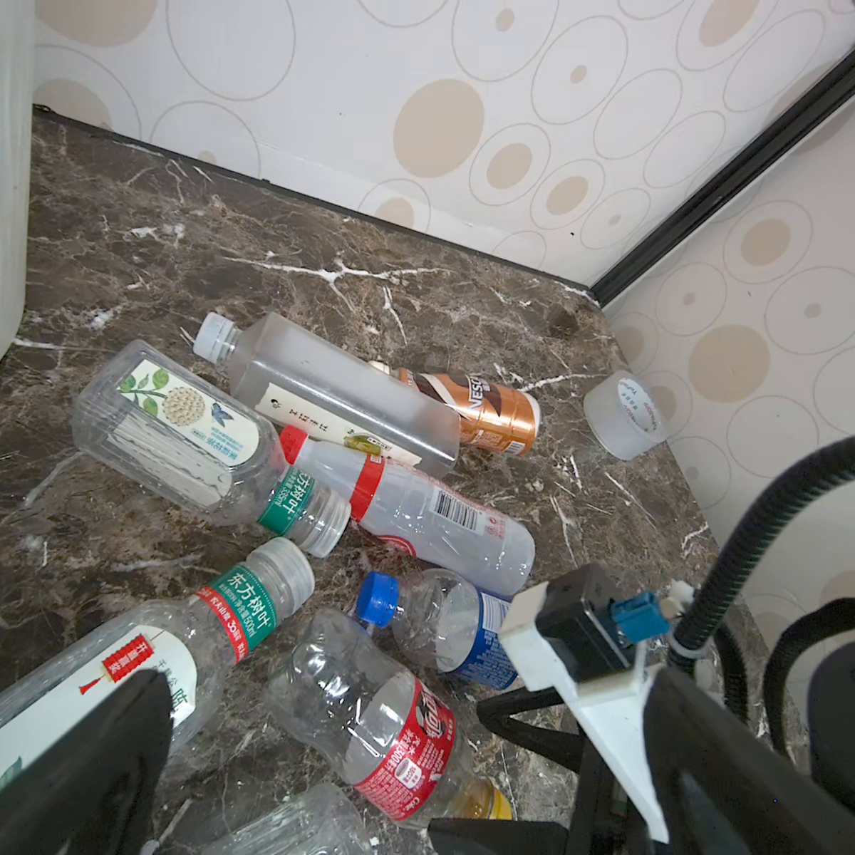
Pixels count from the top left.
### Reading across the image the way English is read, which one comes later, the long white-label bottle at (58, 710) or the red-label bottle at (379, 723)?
the red-label bottle

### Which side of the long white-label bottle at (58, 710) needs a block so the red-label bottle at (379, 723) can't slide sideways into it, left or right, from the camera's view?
right

